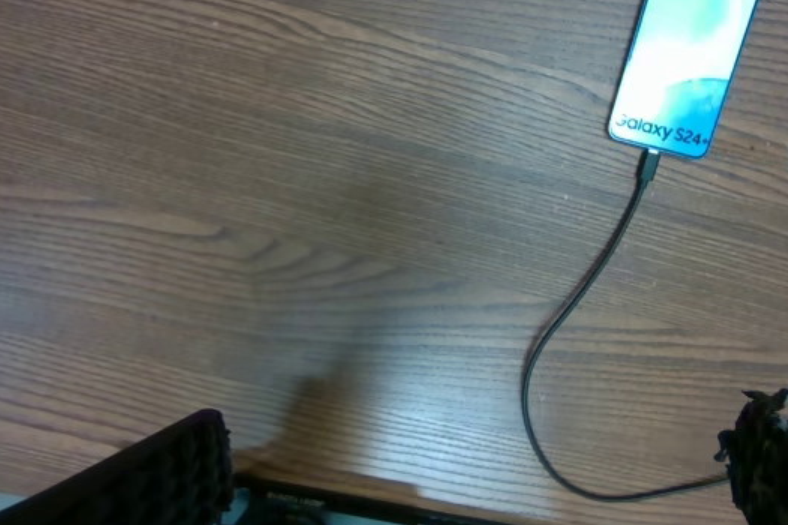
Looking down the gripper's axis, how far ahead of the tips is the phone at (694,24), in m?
About 0.299 meters.
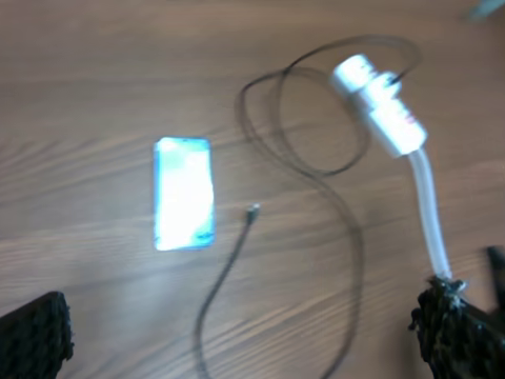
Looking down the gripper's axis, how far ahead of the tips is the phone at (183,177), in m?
About 0.378 meters.
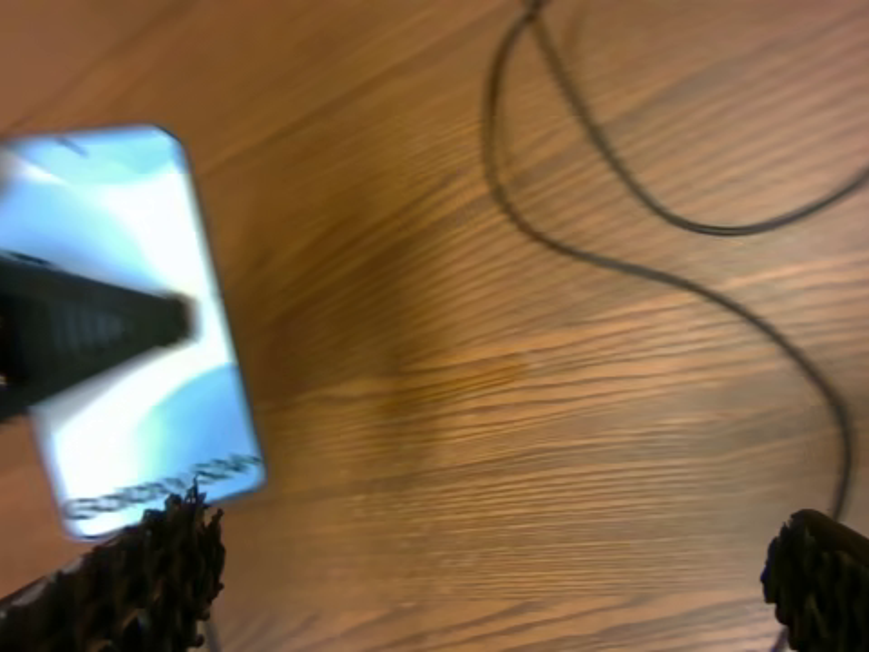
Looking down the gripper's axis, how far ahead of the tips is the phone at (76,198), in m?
About 0.143 meters.
